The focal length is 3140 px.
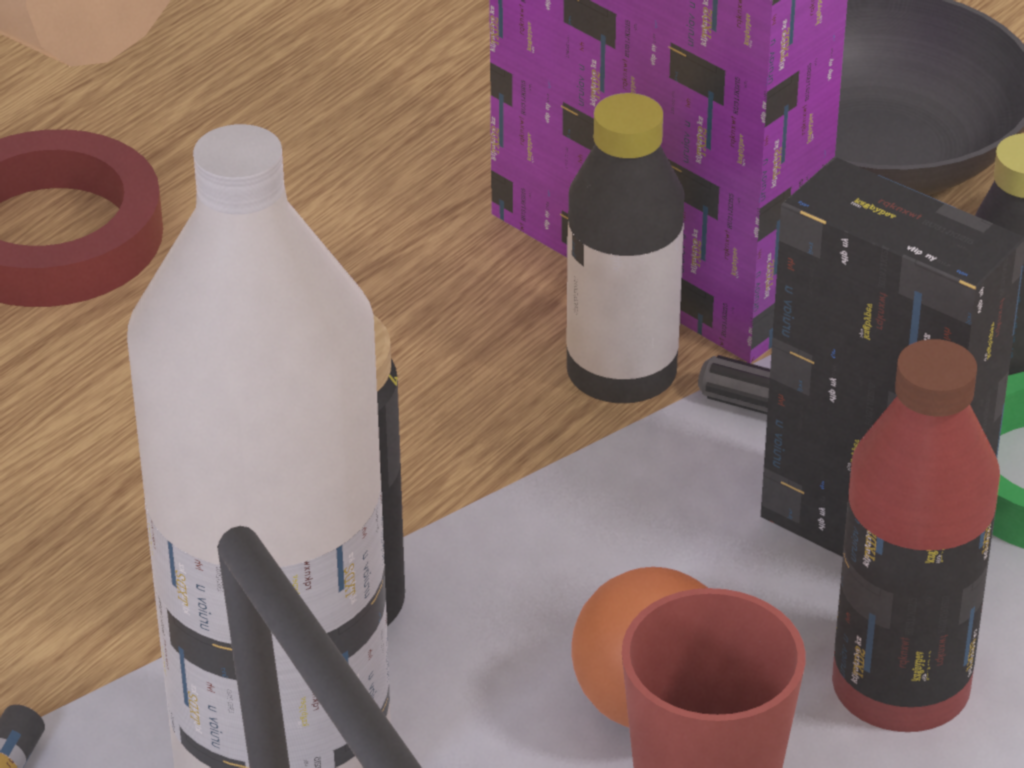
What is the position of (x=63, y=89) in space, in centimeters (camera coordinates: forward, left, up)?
(162.6, 23.3, 15.3)

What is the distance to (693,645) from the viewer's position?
1202 millimetres

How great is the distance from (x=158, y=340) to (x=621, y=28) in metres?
0.383

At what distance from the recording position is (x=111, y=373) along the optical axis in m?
1.456

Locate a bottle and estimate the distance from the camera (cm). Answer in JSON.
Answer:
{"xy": [916, 548], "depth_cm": 121.6}

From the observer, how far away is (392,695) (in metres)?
1.301

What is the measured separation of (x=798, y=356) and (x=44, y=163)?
1.437 feet

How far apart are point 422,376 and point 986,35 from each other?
14.08 inches

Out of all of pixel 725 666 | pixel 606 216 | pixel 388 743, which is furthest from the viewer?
pixel 606 216

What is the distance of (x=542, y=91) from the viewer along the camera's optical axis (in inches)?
57.77

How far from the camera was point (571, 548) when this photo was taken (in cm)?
136.7

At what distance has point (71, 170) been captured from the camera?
1554 millimetres

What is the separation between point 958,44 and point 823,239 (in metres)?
0.373

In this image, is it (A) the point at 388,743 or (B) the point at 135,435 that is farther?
(B) the point at 135,435

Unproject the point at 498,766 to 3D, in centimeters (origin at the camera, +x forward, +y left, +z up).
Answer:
(127.1, 0.5, -15.5)

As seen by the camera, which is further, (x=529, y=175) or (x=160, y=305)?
(x=529, y=175)

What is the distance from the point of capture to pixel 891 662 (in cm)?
126.0

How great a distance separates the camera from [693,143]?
1409 millimetres
